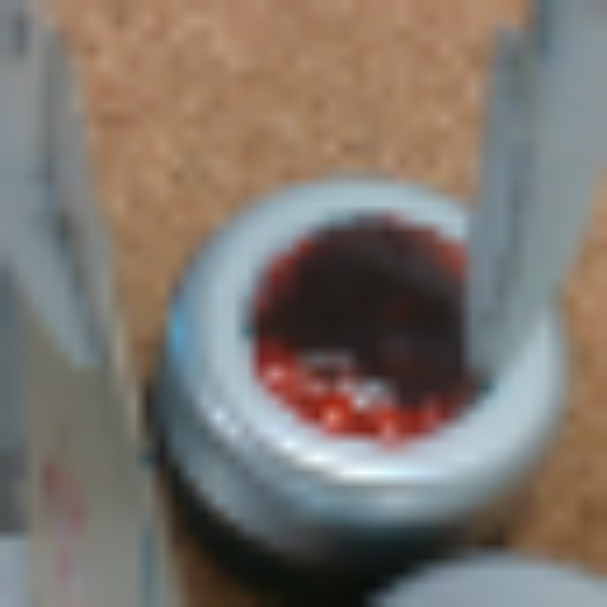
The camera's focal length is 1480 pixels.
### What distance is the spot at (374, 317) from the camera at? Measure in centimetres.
23.8

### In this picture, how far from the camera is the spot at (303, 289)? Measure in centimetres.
24.1

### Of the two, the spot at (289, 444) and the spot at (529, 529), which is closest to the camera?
spot at (289, 444)

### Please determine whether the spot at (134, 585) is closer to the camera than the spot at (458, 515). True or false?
false

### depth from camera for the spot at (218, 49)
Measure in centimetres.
32.5

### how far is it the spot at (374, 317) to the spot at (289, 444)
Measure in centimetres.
2.6

